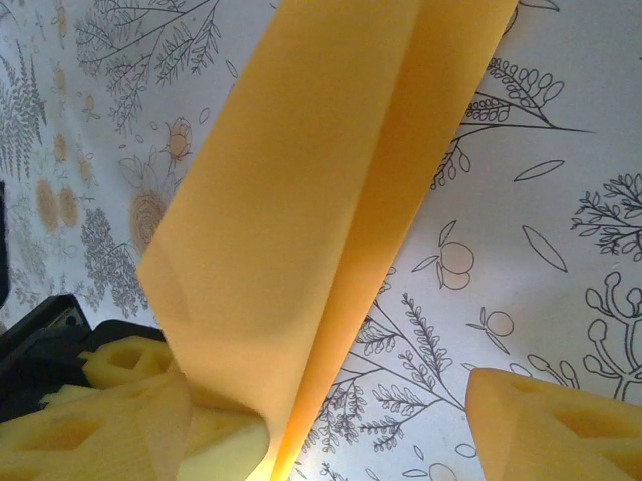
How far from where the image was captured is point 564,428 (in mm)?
63

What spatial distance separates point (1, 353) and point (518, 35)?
0.609 ft

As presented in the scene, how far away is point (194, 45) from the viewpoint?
162 millimetres

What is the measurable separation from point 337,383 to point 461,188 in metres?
0.082

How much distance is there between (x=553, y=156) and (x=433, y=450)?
92mm

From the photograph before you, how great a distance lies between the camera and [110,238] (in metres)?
0.235

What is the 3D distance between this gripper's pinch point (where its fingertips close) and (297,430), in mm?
63

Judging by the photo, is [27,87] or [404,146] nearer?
[404,146]

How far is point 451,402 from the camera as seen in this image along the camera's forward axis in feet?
0.377

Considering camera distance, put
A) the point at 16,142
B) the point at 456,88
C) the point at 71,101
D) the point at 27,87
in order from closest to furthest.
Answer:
the point at 456,88
the point at 71,101
the point at 27,87
the point at 16,142

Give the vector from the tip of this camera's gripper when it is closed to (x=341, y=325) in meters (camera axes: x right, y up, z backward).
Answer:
(0.004, 0.009, -0.032)

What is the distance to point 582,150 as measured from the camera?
87 millimetres

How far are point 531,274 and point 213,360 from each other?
87mm

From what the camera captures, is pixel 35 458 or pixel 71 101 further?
pixel 71 101

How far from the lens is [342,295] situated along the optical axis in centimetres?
12.0

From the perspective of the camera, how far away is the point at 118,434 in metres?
0.064

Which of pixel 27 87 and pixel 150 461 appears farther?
pixel 27 87

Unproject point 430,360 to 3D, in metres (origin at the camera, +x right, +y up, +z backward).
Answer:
(0.032, -0.036, -0.117)

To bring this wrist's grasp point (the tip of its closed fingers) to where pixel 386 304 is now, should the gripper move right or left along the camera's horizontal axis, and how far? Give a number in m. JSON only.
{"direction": "right", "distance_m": 0.019}

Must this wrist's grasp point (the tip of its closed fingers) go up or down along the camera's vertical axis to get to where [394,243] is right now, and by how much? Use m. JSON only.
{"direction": "up", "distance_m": 0.035}

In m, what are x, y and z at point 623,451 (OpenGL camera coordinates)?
(0.045, -0.032, -0.058)

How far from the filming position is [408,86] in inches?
3.77

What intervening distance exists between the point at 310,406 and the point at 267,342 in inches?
1.89

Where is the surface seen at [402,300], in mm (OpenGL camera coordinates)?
(24, -18, -120)

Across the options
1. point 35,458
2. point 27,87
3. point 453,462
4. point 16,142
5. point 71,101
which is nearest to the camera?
point 35,458

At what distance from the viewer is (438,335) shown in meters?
0.114

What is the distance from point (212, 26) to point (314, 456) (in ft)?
0.575
